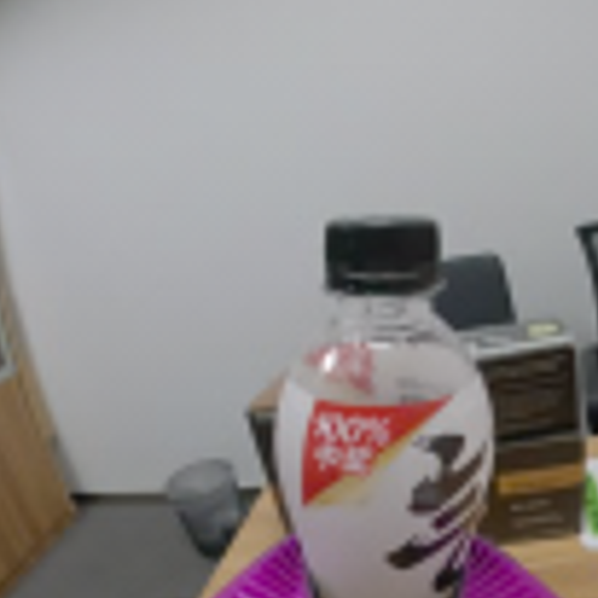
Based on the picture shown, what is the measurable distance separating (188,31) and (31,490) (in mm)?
1898

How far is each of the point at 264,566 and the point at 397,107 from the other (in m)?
1.547

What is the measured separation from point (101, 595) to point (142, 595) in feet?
0.595

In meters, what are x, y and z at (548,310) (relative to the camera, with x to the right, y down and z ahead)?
(0.786, 0.027, 1.477)

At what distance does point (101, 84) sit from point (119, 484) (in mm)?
1667

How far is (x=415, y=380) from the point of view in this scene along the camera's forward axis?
9.8 cm

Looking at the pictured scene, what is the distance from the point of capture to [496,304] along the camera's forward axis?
1259mm

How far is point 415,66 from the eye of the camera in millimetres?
1442

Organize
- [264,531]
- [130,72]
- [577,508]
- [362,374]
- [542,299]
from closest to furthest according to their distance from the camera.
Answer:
[362,374], [577,508], [264,531], [542,299], [130,72]

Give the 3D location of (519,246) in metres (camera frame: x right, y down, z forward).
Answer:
(0.675, -0.173, 1.467)

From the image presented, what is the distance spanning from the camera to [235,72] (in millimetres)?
1593

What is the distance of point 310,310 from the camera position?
5.518ft

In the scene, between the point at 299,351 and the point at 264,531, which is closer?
the point at 264,531

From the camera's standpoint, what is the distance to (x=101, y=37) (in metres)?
1.695

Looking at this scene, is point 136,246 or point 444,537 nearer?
point 444,537

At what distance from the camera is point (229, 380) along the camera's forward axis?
5.952 ft

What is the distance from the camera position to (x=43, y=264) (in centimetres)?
194.4

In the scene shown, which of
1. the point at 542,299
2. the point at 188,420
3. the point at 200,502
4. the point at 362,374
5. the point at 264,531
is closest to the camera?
the point at 362,374

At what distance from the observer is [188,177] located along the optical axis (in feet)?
5.594

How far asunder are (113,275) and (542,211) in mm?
1532

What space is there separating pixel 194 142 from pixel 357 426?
172.0cm

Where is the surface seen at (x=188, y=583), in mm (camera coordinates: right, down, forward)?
(-401, 913, 1458)

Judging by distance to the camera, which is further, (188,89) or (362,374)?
(188,89)
